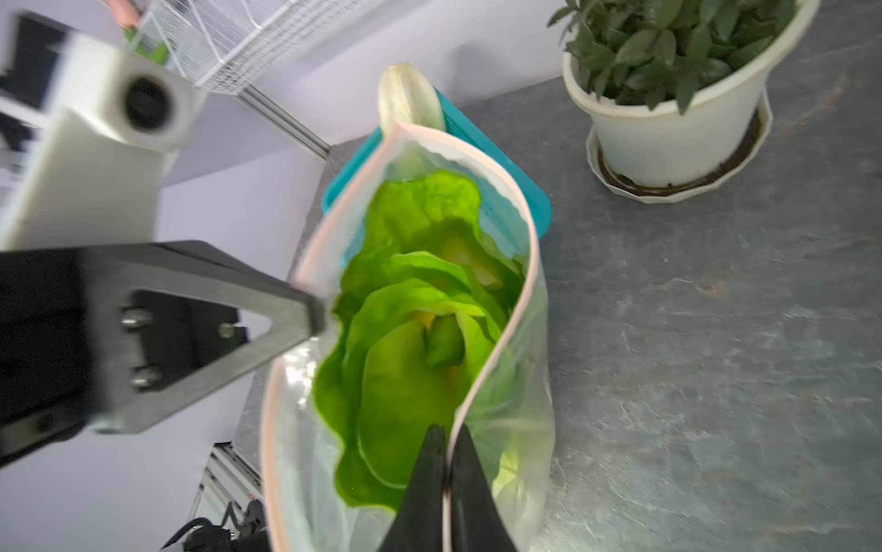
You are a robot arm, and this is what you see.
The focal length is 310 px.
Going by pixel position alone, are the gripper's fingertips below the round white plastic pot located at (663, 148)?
yes

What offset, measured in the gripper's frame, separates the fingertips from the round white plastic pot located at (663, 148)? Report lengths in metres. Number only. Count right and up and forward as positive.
0.20, 0.05, 0.23

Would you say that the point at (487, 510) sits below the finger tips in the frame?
yes

